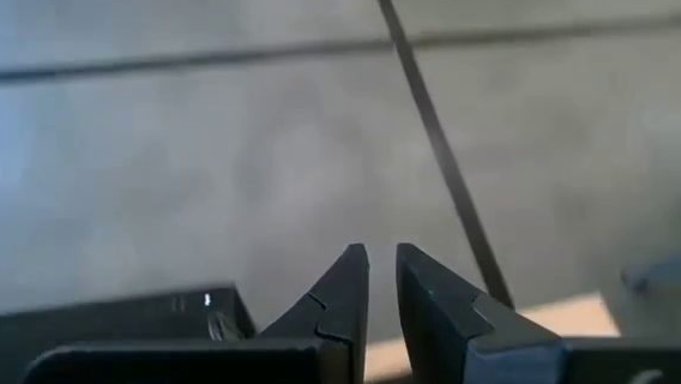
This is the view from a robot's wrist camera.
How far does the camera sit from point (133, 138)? The camera sees point (133, 138) at a depth of 65.9 cm.
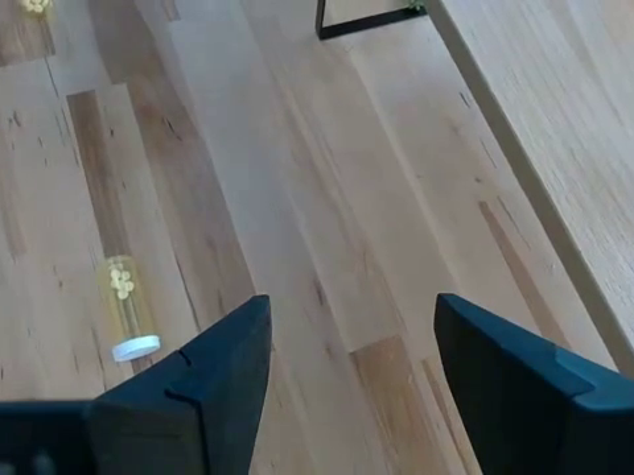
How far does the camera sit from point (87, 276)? The camera sees point (87, 276) at a depth of 28.4 cm.
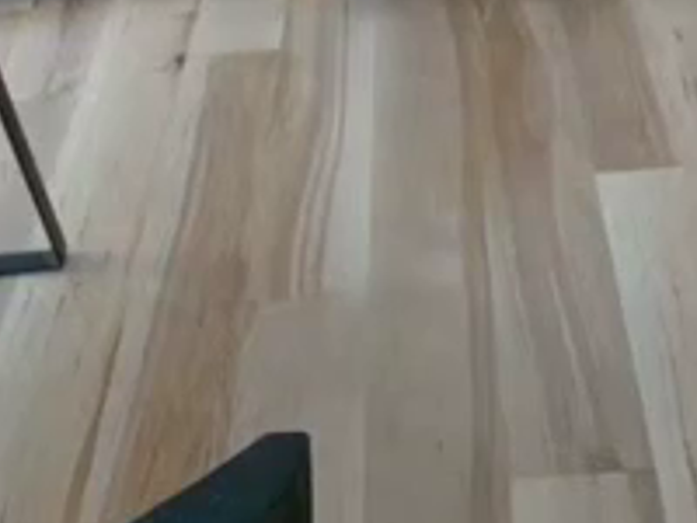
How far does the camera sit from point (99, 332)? The camera sees point (99, 332) at a depth of 40.6 cm.
